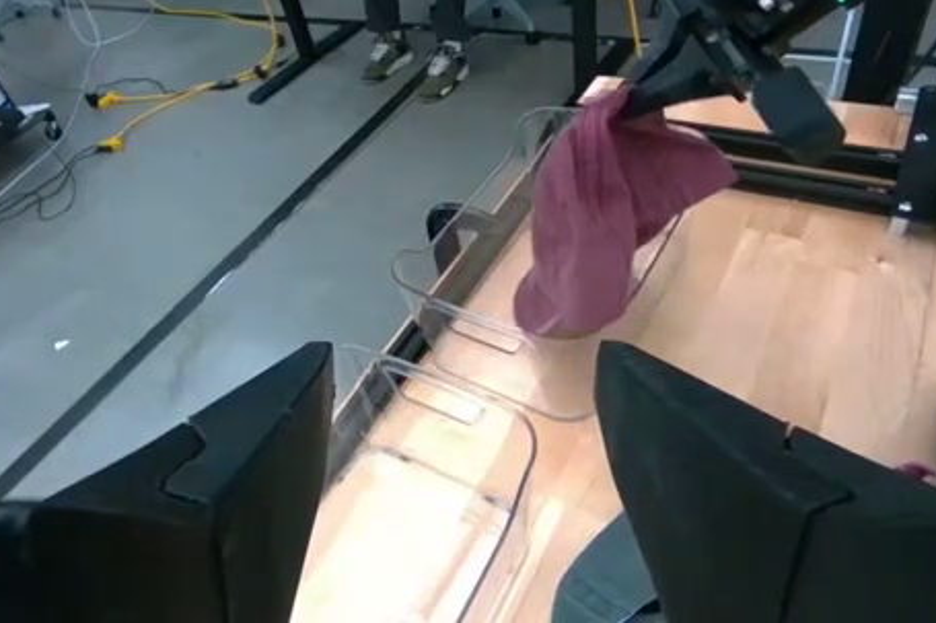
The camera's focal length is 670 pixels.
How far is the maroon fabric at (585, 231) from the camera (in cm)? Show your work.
Actual size ≈ 17.3 cm
Opposite edges: (515, 316), (670, 129)
Apparent size = √((670 - 515)² + (316 - 129)²) = 243 px
Depth = focal length · actual size / apparent size = 670 · 17.3 / 243 = 47.7 cm
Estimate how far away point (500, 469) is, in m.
0.480
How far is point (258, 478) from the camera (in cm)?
7.0
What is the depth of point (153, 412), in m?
1.787
